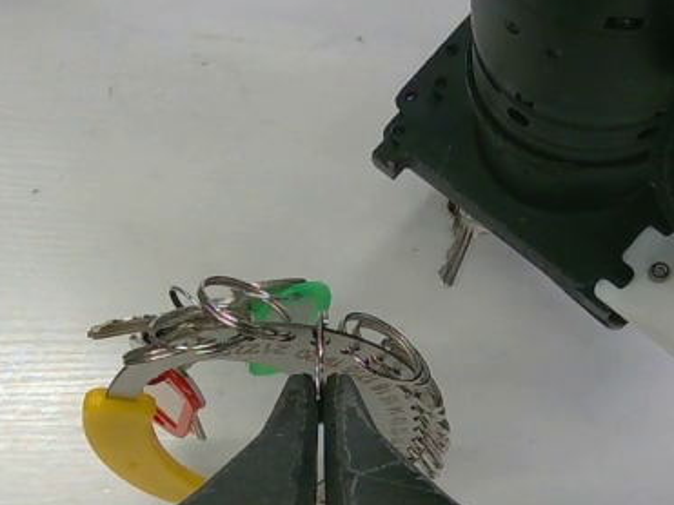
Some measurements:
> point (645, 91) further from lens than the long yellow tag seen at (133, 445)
no
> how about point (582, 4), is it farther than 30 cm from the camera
no
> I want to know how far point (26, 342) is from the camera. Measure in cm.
26.0 cm
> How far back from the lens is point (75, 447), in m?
0.247 m
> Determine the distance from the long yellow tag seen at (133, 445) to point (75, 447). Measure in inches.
3.0 in
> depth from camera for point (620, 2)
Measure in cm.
11.7 cm
